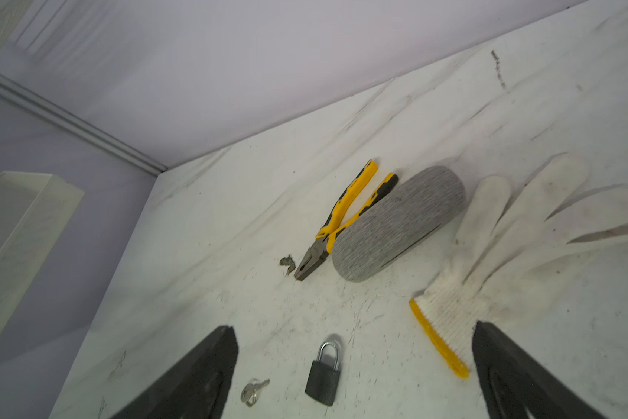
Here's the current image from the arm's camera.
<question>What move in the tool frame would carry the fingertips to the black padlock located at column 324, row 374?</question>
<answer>25 millimeters left; 180 millimeters down; 88 millimeters forward</answer>
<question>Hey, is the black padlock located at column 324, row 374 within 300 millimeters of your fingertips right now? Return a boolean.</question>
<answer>True</answer>
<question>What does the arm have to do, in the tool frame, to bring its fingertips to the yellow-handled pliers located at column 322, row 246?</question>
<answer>34 millimeters left; 110 millimeters down; 193 millimeters forward</answer>
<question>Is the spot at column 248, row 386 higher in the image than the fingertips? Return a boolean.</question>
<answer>False</answer>
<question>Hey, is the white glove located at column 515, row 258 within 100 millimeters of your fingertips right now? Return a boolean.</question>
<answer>False</answer>
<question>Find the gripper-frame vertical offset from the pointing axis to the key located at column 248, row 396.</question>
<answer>243 millimeters down</answer>
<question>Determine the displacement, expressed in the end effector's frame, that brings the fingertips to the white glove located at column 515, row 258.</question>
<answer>144 millimeters right; 57 millimeters down; 106 millimeters forward</answer>
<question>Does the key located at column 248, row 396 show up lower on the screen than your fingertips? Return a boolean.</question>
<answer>True</answer>
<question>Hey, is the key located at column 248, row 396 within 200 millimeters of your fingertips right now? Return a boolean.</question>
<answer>False</answer>
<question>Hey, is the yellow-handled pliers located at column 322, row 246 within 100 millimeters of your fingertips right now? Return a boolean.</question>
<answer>False</answer>
